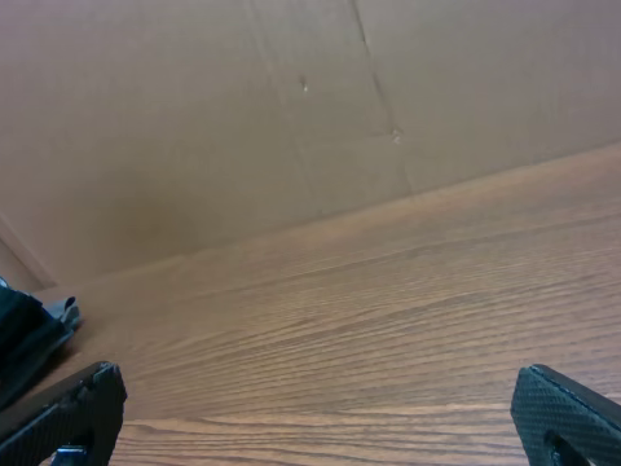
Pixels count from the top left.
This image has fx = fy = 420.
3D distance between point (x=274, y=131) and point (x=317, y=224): 0.160 meters
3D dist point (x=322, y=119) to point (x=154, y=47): 0.274 meters
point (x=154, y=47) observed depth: 0.625 meters
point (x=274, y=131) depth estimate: 0.641 meters
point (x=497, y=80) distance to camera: 0.532 meters
